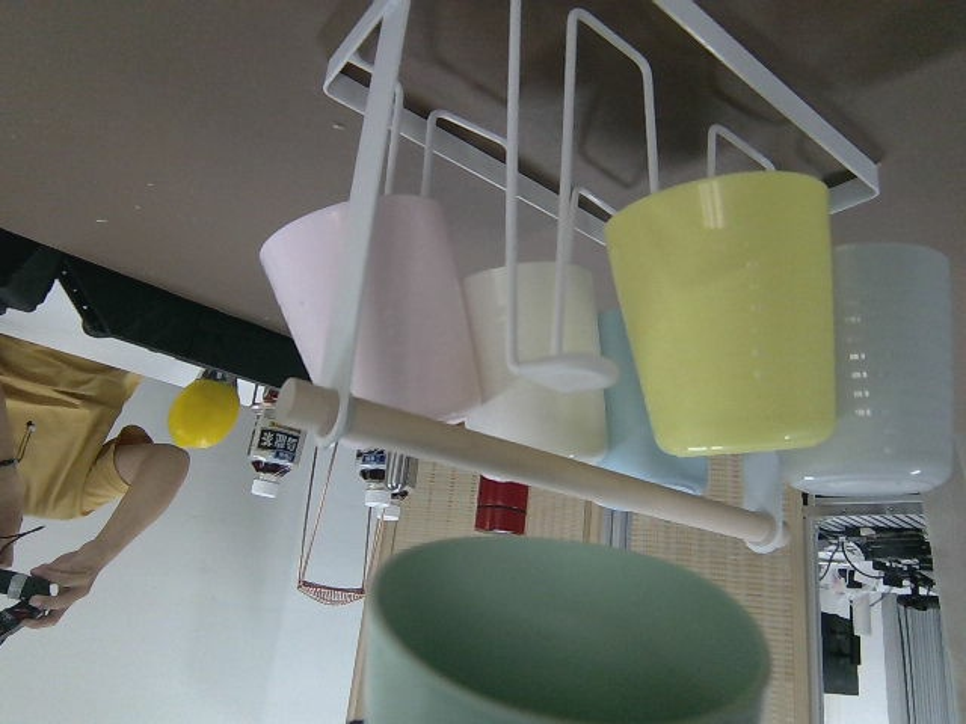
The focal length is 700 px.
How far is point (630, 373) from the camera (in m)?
0.30
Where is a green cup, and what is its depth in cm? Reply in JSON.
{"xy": [494, 629], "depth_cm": 17.0}
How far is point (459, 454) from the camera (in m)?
0.20
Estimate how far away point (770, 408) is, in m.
0.21
